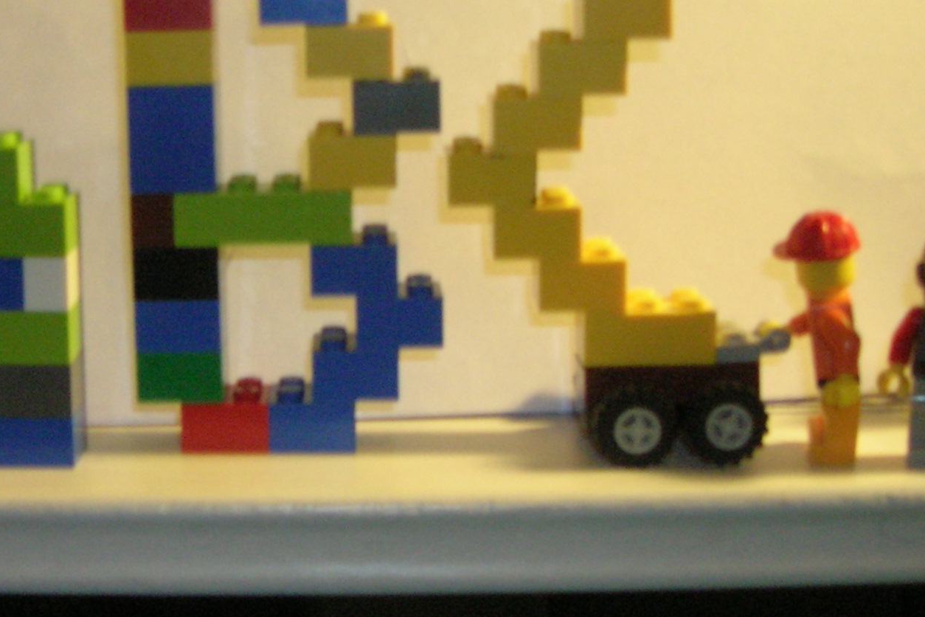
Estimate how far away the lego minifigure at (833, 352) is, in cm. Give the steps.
Edge pixels: (815, 211), (819, 465)
Physical size ≈ 4.4 cm
Apparent size = √((819 − 815)² + (465 − 211)²) = 254 px
Focal length ≈ 1650 px
Depth = focal length × physical size / apparent size = 1650 × 4.4 / 254 = 28.6 cm
